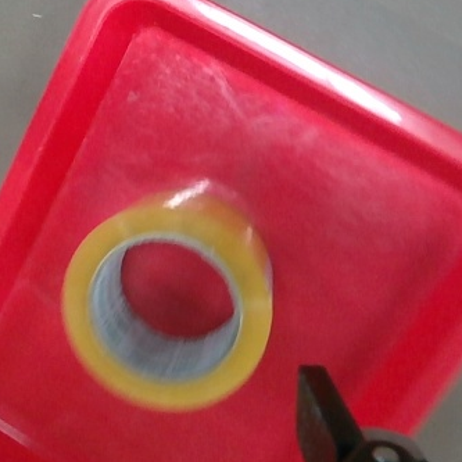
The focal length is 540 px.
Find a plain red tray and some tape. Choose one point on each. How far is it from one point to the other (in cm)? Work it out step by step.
Plain red tray: pixel (405, 233), depth ≈ 29.7 cm
Tape: pixel (163, 372), depth ≈ 29.4 cm
Difference in the image plane ≈ 15.4 cm
Depth difference = 29.7 - 29.4 = 0.3 cm
Straight-line distance = √(difference in the image plane² + depth difference²) = √(15.4² + 0.3²) = 15.4 cm
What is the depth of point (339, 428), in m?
0.116
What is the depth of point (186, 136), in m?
0.313
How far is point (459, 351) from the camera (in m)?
0.273
